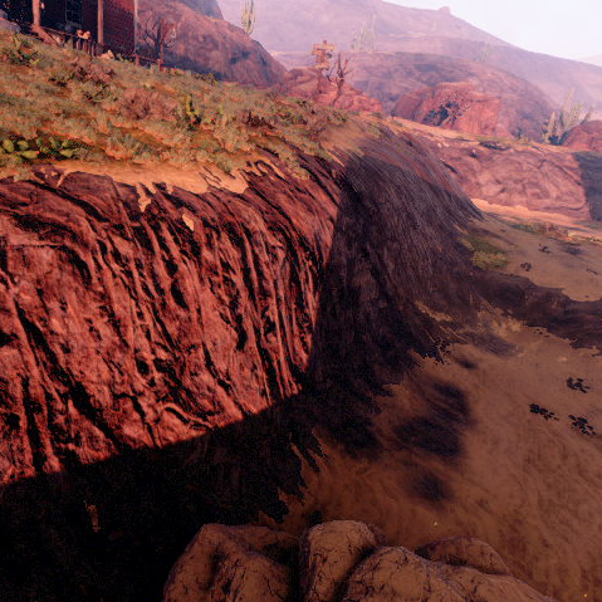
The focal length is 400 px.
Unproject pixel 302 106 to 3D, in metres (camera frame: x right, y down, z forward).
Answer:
(0.01, -8.96, 17.87)

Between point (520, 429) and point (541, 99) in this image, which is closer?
point (520, 429)

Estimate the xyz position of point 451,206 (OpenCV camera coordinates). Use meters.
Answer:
(7.34, -4.73, 20.27)

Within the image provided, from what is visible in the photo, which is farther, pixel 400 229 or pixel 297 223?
pixel 400 229

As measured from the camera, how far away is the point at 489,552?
523 centimetres

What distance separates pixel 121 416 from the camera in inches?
217

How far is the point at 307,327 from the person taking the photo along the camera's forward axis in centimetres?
872

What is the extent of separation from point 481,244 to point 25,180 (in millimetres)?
17938

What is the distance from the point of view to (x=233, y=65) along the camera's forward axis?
123ft

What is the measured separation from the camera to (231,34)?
124 ft

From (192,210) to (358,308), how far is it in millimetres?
5432

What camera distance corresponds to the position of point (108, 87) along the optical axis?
10.8 meters

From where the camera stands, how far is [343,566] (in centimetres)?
418

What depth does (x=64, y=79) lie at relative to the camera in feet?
31.0

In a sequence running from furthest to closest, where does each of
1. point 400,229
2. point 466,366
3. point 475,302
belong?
point 475,302
point 400,229
point 466,366

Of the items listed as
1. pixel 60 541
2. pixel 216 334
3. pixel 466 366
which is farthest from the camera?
pixel 466 366

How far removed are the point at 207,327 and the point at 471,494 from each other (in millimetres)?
5721

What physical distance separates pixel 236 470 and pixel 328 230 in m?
5.72

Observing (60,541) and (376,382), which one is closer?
(60,541)

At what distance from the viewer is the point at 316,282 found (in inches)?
354

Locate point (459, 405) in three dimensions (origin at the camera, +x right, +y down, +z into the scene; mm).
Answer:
(3825, 2506, 10471)

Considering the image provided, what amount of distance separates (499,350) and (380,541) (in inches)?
407

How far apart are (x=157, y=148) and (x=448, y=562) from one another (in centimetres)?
826
